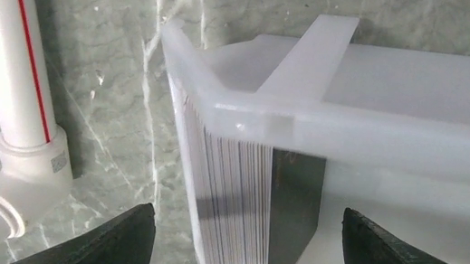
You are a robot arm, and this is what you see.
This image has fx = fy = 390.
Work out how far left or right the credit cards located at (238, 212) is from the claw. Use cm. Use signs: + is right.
-0.2
